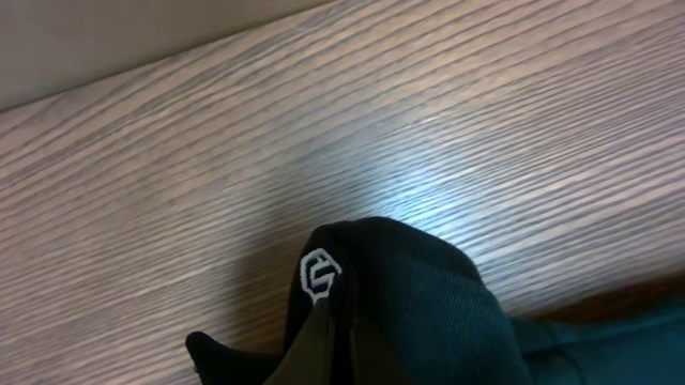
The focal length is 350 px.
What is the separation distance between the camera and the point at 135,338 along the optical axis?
17.6cm

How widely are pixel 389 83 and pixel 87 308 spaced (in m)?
0.199

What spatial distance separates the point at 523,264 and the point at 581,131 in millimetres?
77

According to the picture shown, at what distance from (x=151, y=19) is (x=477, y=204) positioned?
0.183 metres

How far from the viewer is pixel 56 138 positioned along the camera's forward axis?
193mm

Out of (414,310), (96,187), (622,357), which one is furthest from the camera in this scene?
(96,187)

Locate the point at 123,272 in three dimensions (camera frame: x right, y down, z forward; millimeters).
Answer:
(-115, 41, 181)

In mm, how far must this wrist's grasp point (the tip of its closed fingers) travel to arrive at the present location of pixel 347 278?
11

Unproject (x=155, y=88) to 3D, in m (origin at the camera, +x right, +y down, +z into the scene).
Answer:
(-0.105, -0.059, 0.194)

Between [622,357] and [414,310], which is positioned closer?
[414,310]

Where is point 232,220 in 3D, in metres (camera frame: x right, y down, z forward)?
(-0.058, 0.014, 0.182)

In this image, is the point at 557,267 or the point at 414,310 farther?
the point at 557,267

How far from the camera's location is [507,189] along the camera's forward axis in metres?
0.178

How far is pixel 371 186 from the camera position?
0.595ft

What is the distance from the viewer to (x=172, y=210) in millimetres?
185

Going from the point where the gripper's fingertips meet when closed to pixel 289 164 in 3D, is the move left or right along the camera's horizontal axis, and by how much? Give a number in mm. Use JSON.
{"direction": "left", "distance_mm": 28}

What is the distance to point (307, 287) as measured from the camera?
109 millimetres

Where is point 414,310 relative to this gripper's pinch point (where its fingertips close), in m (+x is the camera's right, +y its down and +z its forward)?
(0.022, 0.000, 0.005)

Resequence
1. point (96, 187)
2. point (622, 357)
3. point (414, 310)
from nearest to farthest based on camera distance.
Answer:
point (414, 310)
point (622, 357)
point (96, 187)

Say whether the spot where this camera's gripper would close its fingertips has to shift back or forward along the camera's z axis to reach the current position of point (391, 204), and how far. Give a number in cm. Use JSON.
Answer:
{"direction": "forward", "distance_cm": 8.4}

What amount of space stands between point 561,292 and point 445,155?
88mm

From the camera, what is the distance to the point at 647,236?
0.172 m

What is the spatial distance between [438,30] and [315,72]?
72mm

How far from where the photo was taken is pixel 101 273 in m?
0.182

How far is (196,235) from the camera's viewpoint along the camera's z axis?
182 millimetres

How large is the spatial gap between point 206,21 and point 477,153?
0.513 ft

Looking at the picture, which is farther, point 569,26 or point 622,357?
point 569,26
